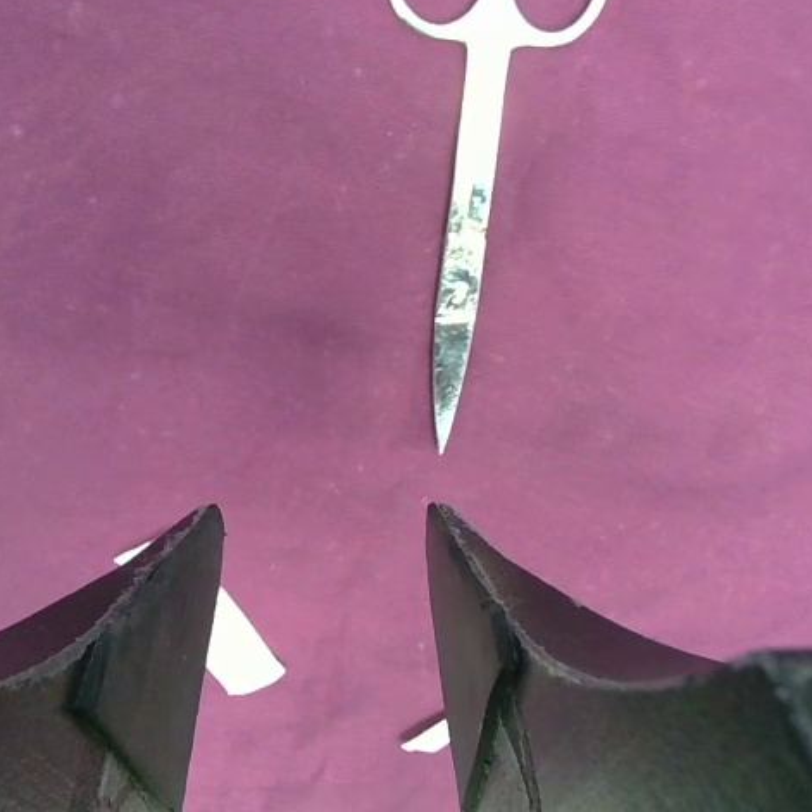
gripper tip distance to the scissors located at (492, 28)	0.12 meters.
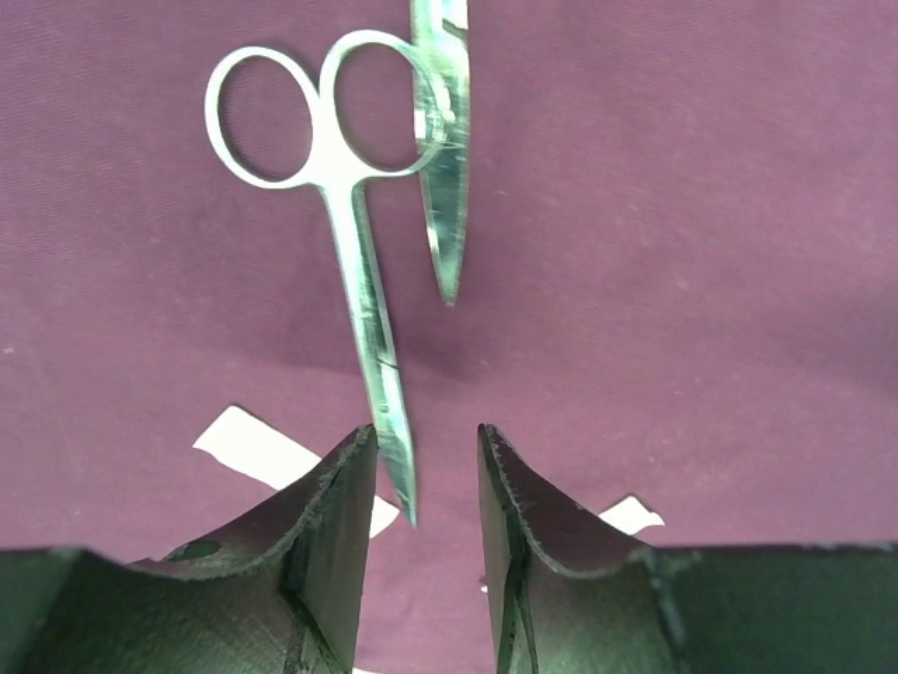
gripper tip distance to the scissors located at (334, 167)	0.07 meters.
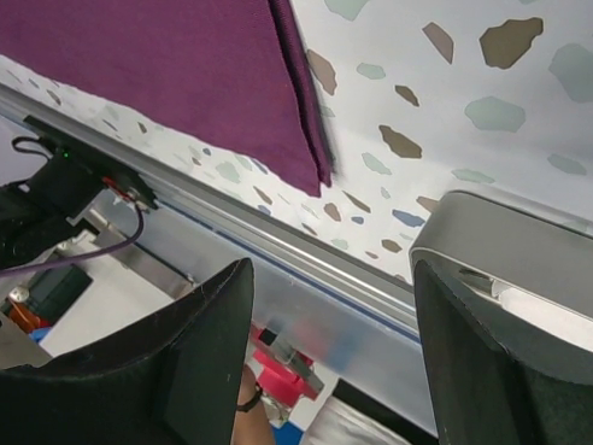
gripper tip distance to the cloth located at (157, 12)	0.14 meters.
